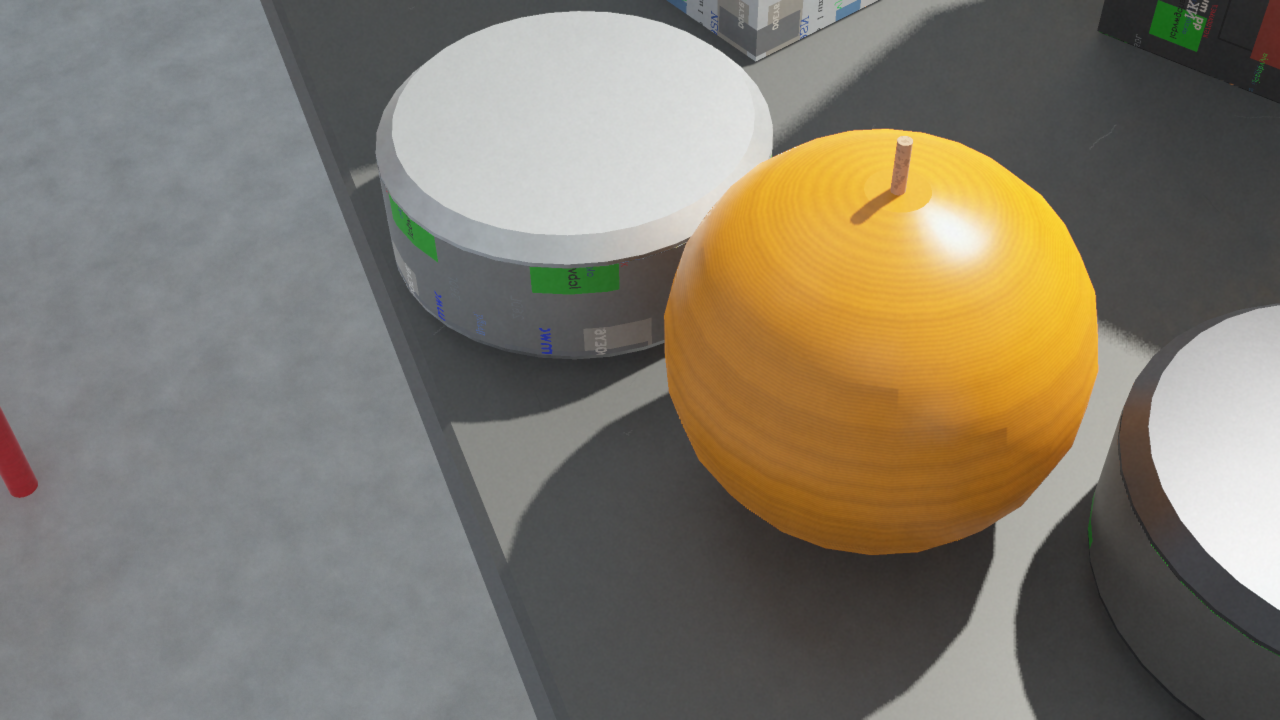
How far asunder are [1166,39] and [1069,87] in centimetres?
2.9

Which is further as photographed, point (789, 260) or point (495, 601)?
point (495, 601)

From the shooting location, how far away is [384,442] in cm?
149.8

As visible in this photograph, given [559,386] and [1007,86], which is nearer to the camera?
[559,386]

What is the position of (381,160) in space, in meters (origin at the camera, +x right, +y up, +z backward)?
(-0.054, 0.042, -0.310)

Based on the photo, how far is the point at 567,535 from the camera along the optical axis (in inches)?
11.09

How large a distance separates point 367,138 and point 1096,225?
0.577ft

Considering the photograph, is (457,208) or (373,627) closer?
(457,208)

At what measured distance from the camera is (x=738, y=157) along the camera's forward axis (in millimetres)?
303

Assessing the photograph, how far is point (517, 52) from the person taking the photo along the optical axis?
0.330 meters

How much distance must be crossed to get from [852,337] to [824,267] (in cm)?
1.2

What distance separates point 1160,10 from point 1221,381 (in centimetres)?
15.1

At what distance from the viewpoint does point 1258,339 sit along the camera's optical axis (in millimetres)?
266

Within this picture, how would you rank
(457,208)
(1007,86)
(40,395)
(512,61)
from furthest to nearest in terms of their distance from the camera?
1. (40,395)
2. (1007,86)
3. (512,61)
4. (457,208)

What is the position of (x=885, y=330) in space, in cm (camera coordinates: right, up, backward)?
(3.8, 0.5, -22.9)

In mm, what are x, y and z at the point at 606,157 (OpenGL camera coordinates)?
(-7, 42, -304)

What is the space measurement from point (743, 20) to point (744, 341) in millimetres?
165

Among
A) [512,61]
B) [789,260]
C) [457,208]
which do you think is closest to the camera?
[789,260]

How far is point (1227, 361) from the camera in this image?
0.860 feet

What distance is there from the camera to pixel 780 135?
14.33 inches

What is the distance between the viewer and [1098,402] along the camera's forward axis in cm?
30.2

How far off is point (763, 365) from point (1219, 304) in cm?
13.6

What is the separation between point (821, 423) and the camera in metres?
0.234
